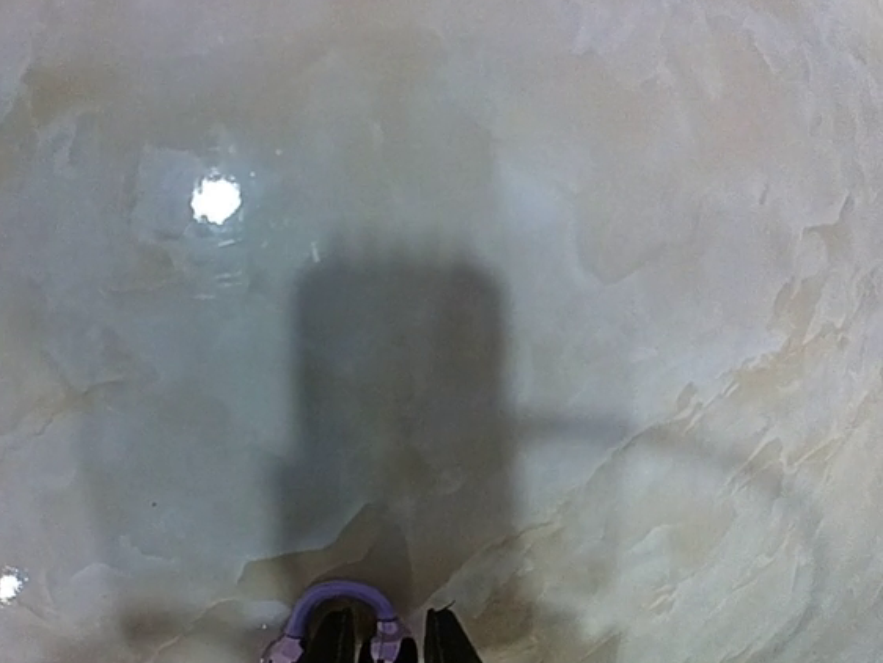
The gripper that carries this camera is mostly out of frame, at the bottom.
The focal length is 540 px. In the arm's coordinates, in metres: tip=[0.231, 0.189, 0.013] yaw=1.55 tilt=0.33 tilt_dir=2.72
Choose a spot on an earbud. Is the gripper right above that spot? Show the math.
Earbud: at (338, 594)
Where the gripper would land: (388, 633)
Offset right in the image ≈ -0.009 m
Offset up in the image ≈ 0.007 m
Image right, in the arm's axes = (cos(yaw), sin(yaw)) = (cos(1.55), sin(1.55)) = (0.021, 1.000)
Image up, in the arm's axes = (-sin(yaw), cos(yaw)) = (-1.000, 0.021)
Move = offset right × image right + offset up × image up = -0.009 × (0.021, 1.000) + 0.007 × (-1.000, 0.021) = (-0.007, -0.009) m
Goal = tip + move = (0.231, 0.189) + (-0.007, -0.009) = (0.224, 0.180) m
Length of the move = √((-0.007)² + (-0.009)²) = 0.011 m
Lined up (within 0.02 m)? 0.011 < 0.02, so yes
